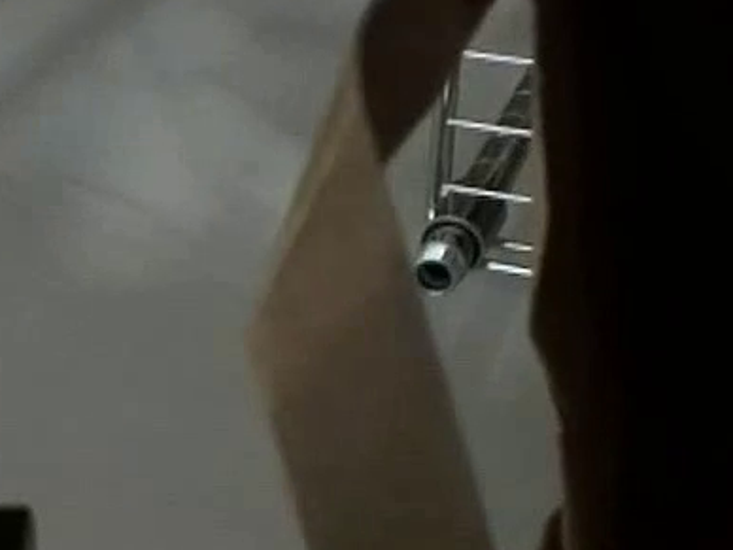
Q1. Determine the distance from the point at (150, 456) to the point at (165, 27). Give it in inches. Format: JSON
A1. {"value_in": 17.4}

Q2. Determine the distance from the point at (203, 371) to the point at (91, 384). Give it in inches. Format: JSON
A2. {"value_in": 2.4}

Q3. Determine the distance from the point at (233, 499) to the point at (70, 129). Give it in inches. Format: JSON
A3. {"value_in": 13.1}

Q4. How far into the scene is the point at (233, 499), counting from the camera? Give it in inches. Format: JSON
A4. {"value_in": 25.7}

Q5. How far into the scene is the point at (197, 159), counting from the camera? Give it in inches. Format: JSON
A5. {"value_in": 34.7}

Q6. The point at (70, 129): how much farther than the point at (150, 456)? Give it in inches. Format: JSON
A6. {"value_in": 8.7}

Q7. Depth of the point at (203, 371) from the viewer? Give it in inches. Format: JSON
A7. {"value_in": 28.4}

